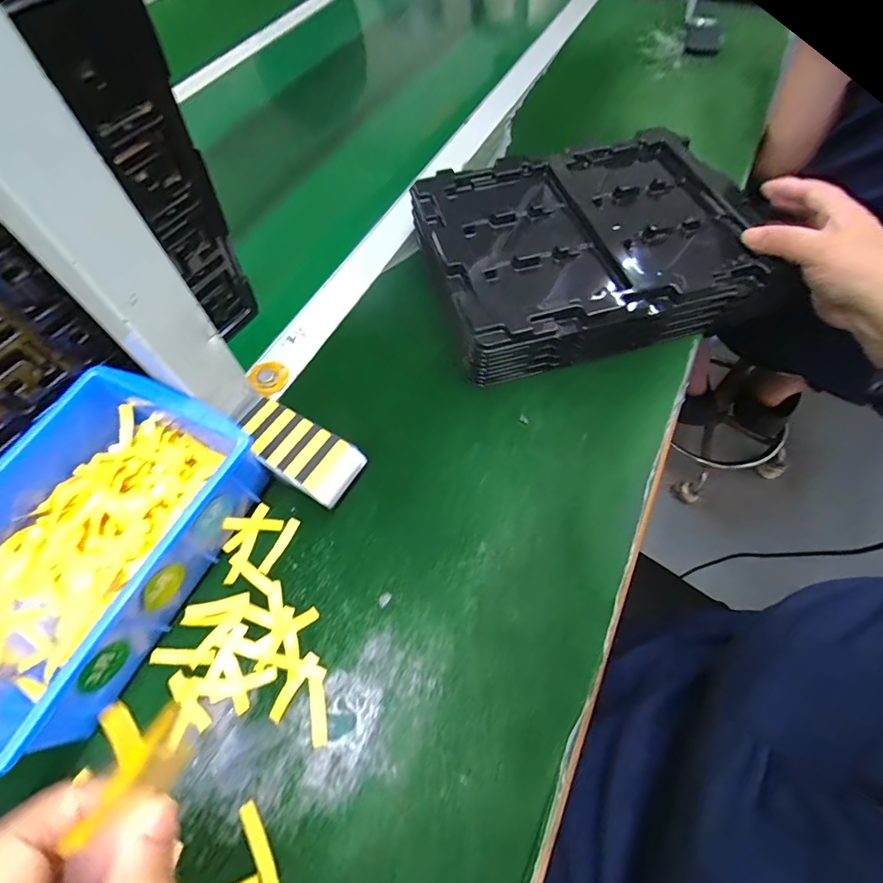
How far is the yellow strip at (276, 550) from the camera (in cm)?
30.6
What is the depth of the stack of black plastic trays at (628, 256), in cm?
39.2
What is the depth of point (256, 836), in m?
0.227
